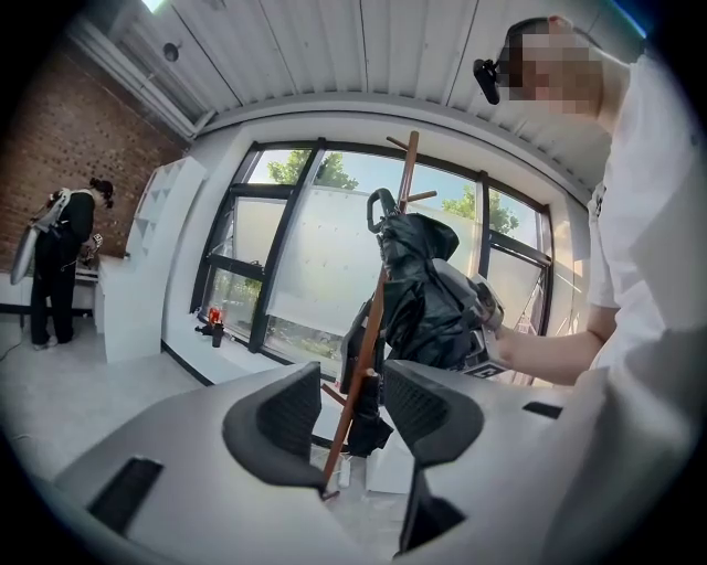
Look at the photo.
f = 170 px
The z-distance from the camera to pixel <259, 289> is 56.7 in.
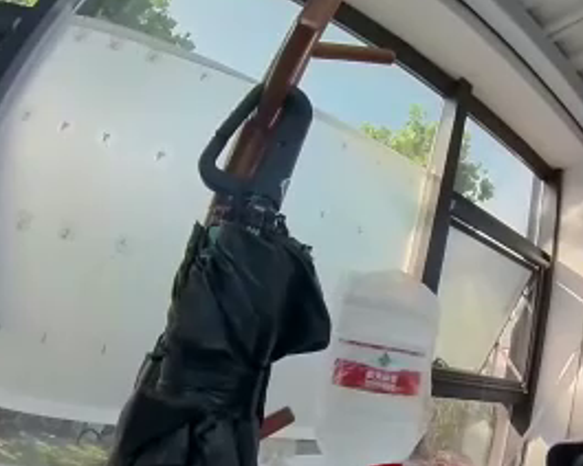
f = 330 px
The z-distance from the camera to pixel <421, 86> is 63.5 in.
